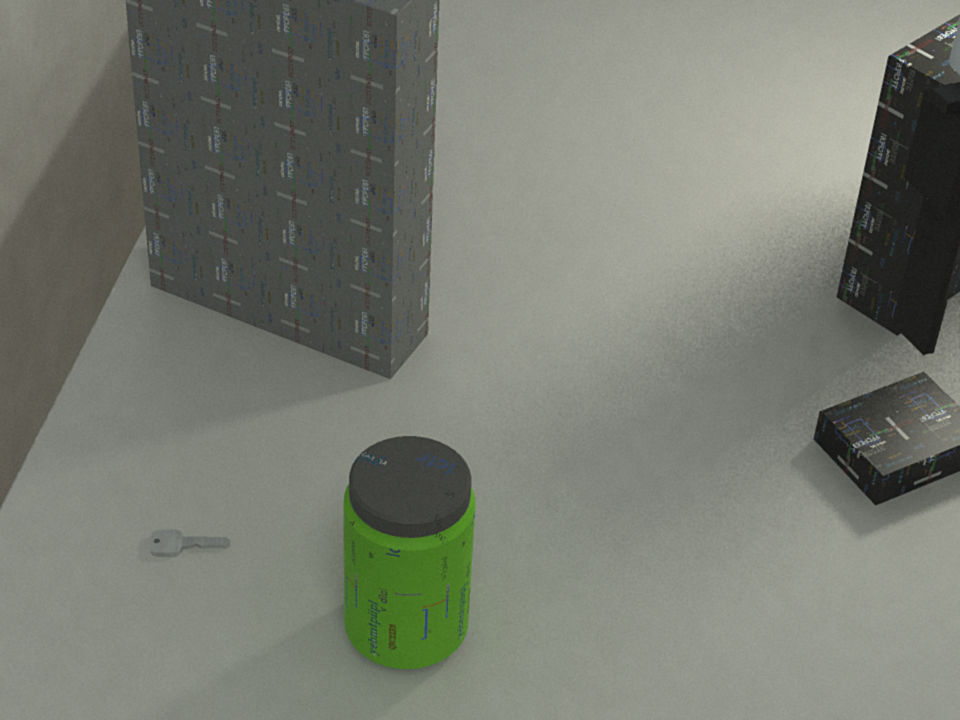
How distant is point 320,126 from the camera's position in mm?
1247

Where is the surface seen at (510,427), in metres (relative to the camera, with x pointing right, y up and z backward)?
(0.020, -0.045, -1.331)

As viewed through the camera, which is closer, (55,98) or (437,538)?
(437,538)

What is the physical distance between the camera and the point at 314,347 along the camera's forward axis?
1377 millimetres

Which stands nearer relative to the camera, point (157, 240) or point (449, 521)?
point (449, 521)

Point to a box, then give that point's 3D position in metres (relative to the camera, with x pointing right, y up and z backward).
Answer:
[893,437], at (0.269, -0.050, -1.300)

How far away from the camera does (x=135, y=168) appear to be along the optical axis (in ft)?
6.137

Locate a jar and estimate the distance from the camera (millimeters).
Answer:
[408, 552], 1101 millimeters

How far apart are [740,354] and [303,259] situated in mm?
313

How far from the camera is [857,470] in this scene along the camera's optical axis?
129.7 cm

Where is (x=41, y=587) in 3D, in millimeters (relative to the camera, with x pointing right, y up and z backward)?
(-266, -138, -1211)

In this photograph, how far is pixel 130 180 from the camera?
186.1 cm

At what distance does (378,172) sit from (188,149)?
0.484 ft

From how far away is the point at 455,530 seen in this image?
3.640 ft

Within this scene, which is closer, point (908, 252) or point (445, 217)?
point (908, 252)

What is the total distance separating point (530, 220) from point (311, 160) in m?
0.270

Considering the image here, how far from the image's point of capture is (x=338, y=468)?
1296mm

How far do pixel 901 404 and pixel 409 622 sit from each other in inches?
15.24

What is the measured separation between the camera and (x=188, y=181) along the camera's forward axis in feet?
4.381
